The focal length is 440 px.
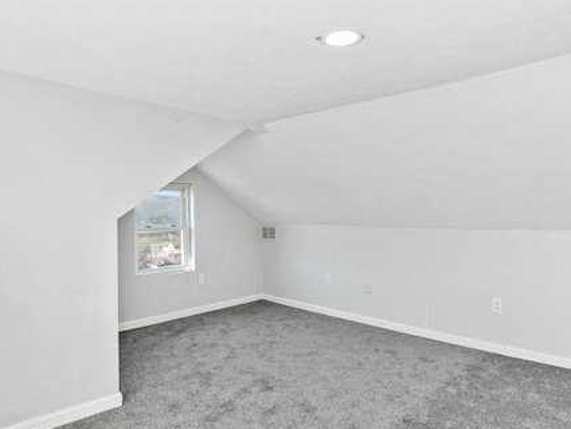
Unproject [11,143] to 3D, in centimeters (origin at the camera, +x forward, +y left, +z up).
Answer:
(229, 148, 38)

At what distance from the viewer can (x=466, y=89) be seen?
2.51 m

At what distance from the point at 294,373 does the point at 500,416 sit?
1.41m

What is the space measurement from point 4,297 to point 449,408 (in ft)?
9.02

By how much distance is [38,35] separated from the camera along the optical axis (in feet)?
5.71

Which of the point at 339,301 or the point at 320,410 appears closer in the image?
the point at 320,410

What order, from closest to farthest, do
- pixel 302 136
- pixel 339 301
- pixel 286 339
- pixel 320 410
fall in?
1. pixel 320 410
2. pixel 302 136
3. pixel 286 339
4. pixel 339 301

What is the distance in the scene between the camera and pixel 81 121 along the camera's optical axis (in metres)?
2.50

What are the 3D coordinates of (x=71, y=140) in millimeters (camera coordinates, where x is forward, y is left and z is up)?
(2505, 1253, 432)

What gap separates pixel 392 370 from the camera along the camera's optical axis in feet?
11.2

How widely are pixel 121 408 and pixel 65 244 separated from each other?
1.13 m

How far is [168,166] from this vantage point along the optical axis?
301 centimetres

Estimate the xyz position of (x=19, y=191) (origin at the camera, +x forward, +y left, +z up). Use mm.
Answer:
(2352, 1479, 126)

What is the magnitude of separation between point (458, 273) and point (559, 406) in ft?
4.69

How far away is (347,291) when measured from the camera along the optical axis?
4917 mm

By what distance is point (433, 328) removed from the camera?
423 cm

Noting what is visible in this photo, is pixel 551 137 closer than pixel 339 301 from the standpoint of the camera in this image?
Yes

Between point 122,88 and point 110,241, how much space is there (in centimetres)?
96

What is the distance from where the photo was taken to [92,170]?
2627mm

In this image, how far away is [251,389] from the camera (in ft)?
10.1

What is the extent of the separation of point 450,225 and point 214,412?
103 inches

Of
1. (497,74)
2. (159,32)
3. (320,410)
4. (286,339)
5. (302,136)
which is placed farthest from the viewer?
(286,339)

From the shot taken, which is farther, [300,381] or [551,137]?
[300,381]
